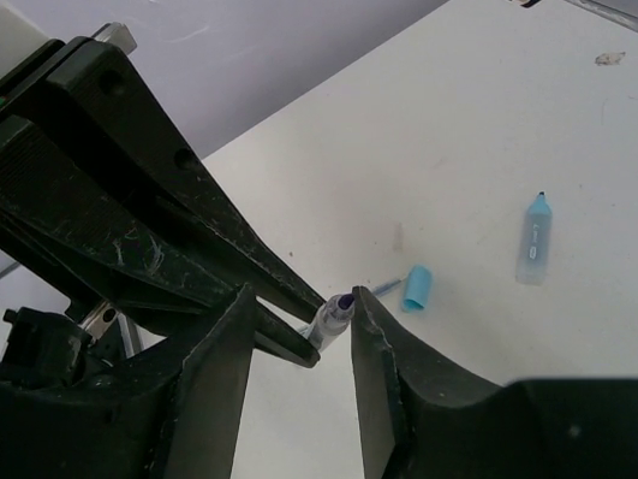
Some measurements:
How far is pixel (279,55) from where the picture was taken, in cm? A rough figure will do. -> Close to 70 cm.
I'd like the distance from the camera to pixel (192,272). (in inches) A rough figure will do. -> The depth is 6 in.
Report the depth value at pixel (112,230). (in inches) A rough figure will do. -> Around 6 in.
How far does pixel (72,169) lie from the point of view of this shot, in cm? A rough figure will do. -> 14 cm or so.
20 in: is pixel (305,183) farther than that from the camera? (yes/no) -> Yes.
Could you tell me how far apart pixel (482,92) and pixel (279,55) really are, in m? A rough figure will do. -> That's roughly 0.30 m.
